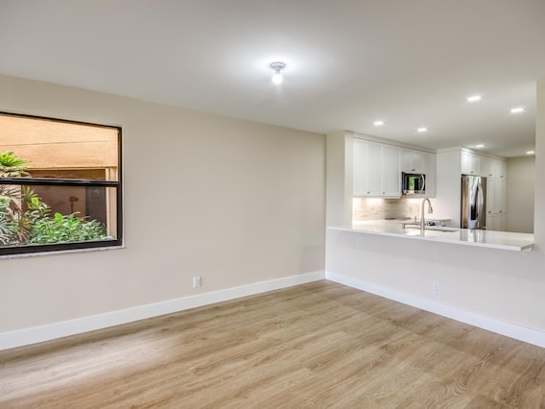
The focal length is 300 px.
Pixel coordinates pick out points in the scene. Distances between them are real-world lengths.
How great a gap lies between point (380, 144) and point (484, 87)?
2326 mm

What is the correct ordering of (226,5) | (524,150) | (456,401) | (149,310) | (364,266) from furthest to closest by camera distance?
1. (524,150)
2. (364,266)
3. (149,310)
4. (456,401)
5. (226,5)

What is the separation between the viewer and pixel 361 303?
152 inches

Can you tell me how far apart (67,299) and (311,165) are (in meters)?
3.58

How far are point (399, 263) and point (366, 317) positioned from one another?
0.99 m

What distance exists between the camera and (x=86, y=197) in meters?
3.10

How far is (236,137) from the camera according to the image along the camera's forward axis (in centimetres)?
403

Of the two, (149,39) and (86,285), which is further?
(86,285)

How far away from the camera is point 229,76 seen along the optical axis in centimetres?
263

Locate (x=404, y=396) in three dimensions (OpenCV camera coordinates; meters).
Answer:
(0.92, 1.33, 2.06)

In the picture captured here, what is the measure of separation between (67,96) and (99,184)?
35.1 inches

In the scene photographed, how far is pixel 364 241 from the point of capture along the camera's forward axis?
4428mm

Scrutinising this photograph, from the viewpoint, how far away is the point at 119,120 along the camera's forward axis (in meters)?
3.20

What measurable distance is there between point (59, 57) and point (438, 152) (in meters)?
6.31

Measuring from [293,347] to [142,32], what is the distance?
109 inches

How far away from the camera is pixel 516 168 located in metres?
7.13

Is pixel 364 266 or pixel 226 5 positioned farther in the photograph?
pixel 364 266

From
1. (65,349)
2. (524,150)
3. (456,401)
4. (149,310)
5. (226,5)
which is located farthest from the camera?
(524,150)

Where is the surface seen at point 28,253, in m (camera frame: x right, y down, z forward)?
(-2.25, 0.46, 2.78)

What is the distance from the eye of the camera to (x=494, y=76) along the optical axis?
100 inches

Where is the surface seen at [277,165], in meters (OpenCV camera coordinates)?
(0.08, -0.58, 4.44)

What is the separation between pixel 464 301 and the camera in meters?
3.31

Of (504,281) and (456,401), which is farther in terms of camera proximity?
(504,281)
